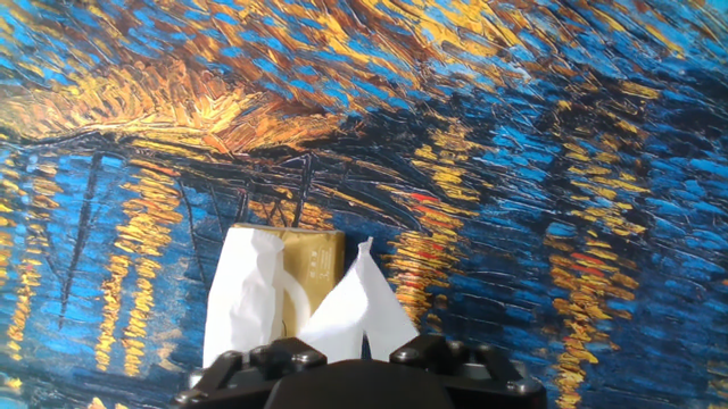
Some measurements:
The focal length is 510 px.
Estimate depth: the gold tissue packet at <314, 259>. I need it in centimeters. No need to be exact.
roughly 39 centimeters
